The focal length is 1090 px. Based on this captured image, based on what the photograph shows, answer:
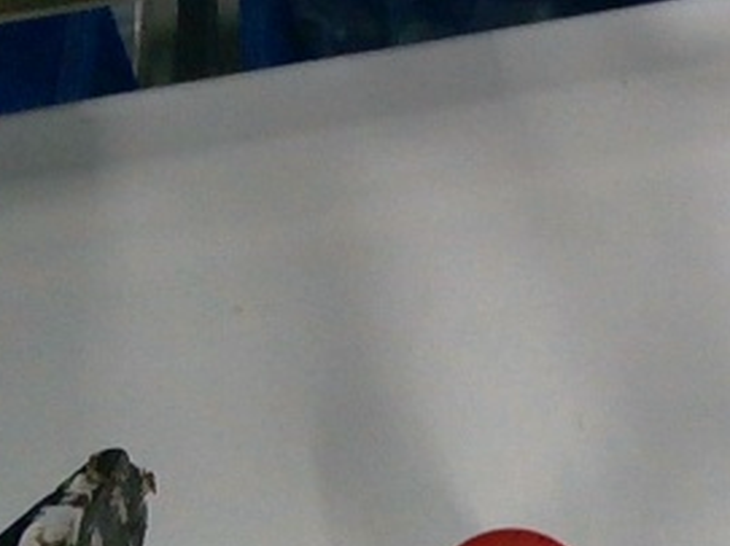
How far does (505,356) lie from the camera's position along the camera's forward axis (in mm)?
342

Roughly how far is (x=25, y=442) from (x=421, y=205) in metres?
0.148

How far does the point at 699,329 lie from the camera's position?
1.107 feet

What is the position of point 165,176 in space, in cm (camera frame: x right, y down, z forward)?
(-7.1, -3.6, 40.4)

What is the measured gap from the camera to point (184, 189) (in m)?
0.399

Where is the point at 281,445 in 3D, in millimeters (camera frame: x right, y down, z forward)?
(-24, 52, 338)

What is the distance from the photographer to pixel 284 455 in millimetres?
336

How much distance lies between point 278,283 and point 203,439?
5.9cm

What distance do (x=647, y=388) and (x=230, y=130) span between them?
183mm

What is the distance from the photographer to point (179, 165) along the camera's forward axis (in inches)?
15.99

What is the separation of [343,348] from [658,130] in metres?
0.139

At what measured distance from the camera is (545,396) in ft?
1.093

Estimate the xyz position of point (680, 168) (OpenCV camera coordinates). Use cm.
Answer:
(11.1, -3.7, 37.2)

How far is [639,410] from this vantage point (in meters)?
0.325

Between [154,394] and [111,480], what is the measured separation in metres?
0.265

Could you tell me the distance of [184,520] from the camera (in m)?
0.330

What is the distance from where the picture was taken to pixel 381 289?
14.32 inches

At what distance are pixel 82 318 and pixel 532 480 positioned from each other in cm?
16.0
